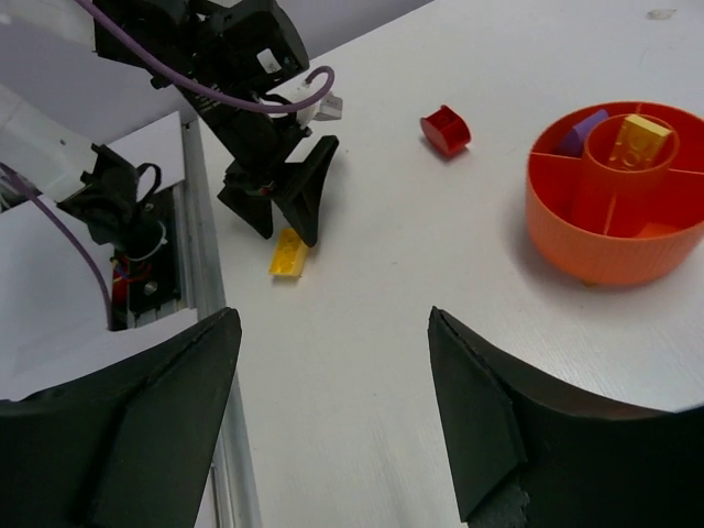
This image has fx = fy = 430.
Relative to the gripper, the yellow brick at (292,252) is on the left.
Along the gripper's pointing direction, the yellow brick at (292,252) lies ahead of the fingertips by 10.0 in.
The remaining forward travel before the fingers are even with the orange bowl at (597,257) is 5.7 in.
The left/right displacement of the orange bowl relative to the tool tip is 8.0 in to the right.
